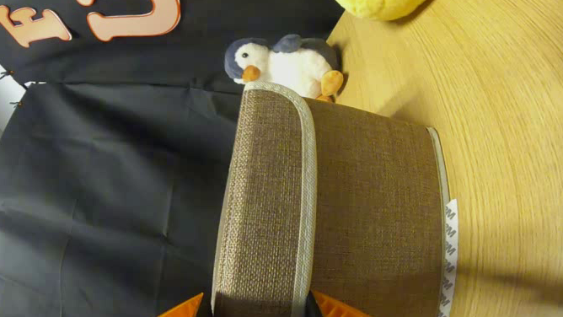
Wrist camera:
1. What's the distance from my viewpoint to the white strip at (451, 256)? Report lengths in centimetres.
17.6 cm.
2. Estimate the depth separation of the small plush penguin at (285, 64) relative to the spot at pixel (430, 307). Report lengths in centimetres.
30.3 cm.
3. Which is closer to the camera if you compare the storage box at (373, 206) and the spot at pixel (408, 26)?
The storage box at (373, 206).
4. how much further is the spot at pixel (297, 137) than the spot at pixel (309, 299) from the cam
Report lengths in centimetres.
4.3 cm.
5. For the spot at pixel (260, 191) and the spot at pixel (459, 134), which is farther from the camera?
The spot at pixel (459, 134).
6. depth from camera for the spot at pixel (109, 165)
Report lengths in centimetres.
89.9 cm.
